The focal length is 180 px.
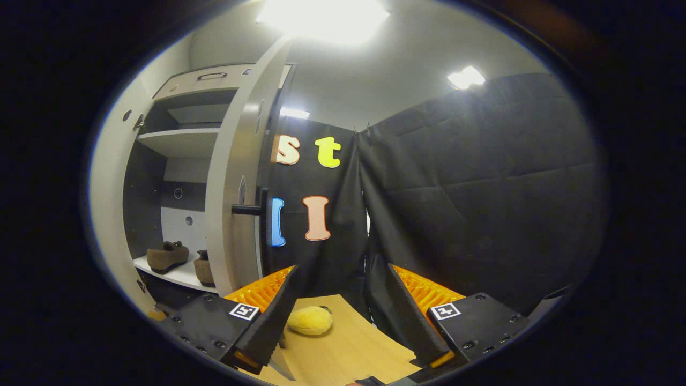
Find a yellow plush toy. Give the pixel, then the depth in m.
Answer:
(309, 321), 0.458 m

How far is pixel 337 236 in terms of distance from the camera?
1.036m

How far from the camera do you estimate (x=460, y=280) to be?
0.499 m

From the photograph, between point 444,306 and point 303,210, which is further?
point 303,210

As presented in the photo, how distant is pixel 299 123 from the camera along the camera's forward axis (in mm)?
1107

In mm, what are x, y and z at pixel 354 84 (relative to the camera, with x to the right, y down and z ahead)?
(98, -1157, 1248)

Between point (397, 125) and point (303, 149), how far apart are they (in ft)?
2.046

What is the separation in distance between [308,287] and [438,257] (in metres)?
0.756

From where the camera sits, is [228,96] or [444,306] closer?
[444,306]

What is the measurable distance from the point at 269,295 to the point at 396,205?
84.2cm

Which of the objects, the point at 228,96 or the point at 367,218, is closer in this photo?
the point at 228,96

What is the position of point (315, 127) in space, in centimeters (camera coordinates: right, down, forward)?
(-20.7, -57.5, 115.3)

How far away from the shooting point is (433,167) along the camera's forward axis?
2.308 feet

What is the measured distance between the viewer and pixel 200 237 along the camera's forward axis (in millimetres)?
489

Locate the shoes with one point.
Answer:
(167, 257)

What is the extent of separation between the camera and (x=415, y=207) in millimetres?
764

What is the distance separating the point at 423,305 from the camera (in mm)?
75

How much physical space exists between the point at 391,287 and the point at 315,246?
0.908 metres

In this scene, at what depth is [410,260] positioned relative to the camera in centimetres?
73.8
